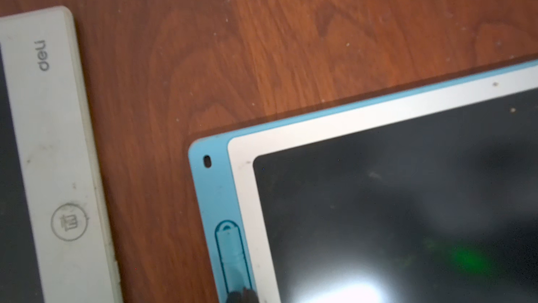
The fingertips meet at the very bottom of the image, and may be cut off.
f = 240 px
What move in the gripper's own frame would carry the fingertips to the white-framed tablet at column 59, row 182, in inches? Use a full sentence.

Measured from the fingertips in the gripper frame, the white-framed tablet at column 59, row 182 lies 2.8 in to the left, 1.5 in up and 0.7 in forward.

